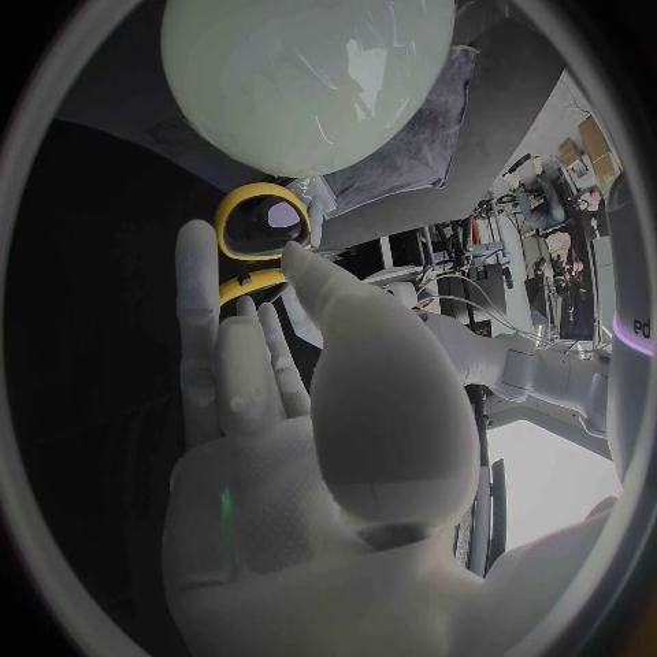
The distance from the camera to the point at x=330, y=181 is 0.32 m.
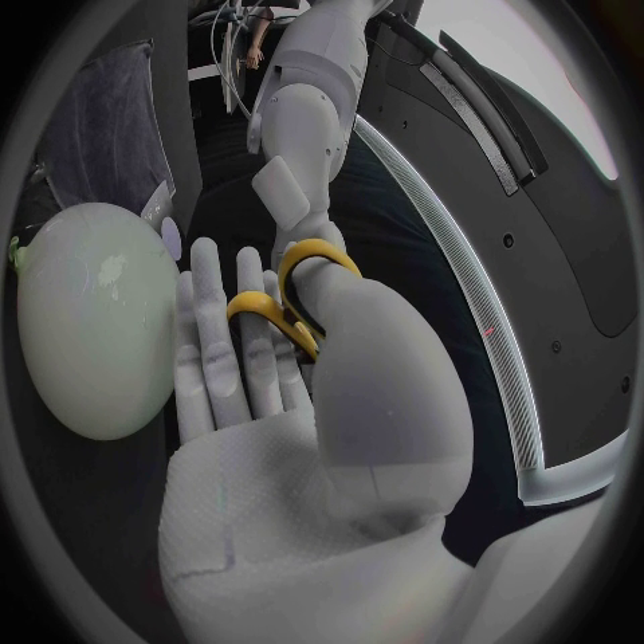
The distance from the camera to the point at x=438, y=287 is 1.08 m.
